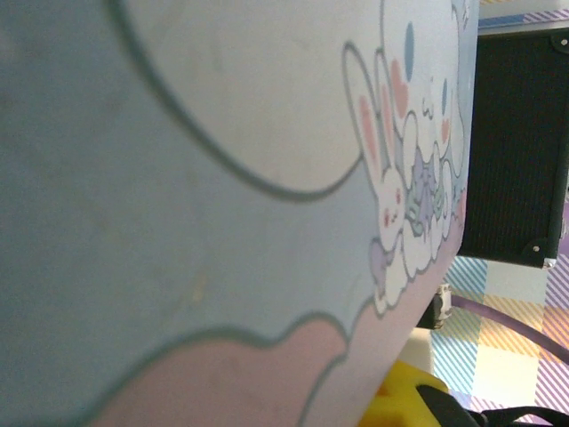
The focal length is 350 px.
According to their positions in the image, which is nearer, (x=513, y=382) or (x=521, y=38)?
(x=521, y=38)

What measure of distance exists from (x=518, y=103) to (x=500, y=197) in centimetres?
12.1

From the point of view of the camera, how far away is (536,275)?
1.911 feet

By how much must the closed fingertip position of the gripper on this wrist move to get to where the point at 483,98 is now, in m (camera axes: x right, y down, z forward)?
(0.267, -0.188, 0.361)

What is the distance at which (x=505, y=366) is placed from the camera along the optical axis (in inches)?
22.90

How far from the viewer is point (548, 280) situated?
574 mm

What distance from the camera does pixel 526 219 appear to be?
426 mm

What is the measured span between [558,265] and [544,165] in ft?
0.823

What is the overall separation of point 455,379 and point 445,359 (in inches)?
1.36

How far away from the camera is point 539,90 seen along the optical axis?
1.401 feet

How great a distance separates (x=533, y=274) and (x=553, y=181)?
240 millimetres

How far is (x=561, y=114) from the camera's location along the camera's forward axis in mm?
416

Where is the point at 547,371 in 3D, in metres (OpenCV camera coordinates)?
(0.432, 0.253, 0.557)

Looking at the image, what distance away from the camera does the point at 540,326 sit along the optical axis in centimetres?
57.0

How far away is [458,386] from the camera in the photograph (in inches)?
23.83

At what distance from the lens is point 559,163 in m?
0.415

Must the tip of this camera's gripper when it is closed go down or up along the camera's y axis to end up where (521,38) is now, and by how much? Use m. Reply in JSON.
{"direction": "up", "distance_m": 0.259}

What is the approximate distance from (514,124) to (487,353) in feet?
1.283

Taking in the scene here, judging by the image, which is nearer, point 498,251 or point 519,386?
point 498,251

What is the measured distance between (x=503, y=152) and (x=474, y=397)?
42.5 centimetres

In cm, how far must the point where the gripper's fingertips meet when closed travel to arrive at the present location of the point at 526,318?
65.3

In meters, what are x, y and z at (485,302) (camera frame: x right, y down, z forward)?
(0.362, 0.153, 0.607)

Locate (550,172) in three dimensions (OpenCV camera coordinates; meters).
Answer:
(0.328, -0.051, 0.418)
